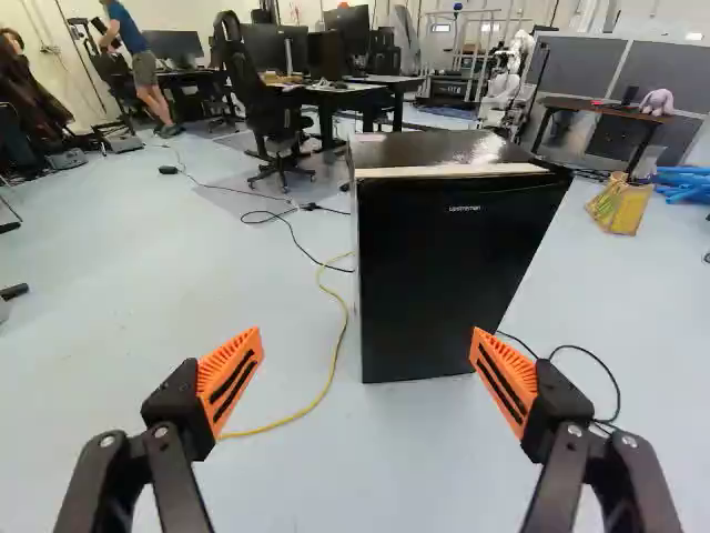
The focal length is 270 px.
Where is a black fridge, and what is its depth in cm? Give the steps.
Location: (456, 268)
Edge pixels: (356, 258), (534, 252)
Apparent size = sqrt((534 - 356)^2 + (258 - 252)^2) = 178 px
Actual size ≈ 46.4 cm
Distance = focal length * actual size / apparent size = 270 * 46.4 / 178 = 70.4 cm
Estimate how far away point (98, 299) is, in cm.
138.5
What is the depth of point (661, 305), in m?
1.372
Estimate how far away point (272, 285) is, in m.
1.456
